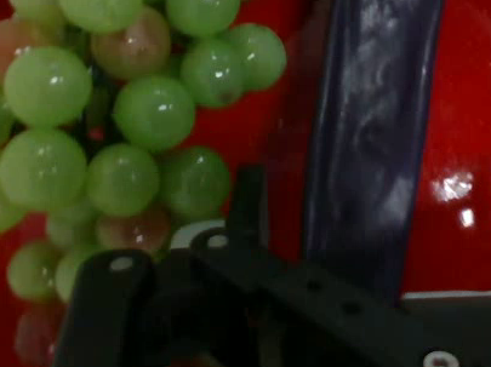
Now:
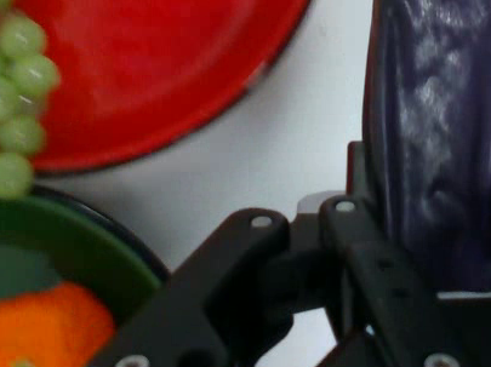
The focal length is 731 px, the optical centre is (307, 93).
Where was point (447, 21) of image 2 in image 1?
moved
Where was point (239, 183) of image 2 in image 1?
out of view
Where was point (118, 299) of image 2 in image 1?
out of view
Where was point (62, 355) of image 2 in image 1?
out of view
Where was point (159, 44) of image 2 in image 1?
hidden
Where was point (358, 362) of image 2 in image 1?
on the gripper
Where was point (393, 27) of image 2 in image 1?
moved
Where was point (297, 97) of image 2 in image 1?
out of view
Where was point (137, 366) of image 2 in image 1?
on the gripper
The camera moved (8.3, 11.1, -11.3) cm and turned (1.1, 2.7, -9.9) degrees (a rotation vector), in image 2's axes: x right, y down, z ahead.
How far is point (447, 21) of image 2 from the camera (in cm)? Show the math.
In image 1: it moved, so can't triangulate
Depth by eye: about 17.0 cm
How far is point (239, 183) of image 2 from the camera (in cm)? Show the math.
In image 1: out of view, so can't triangulate
Depth by eye: about 33.4 cm
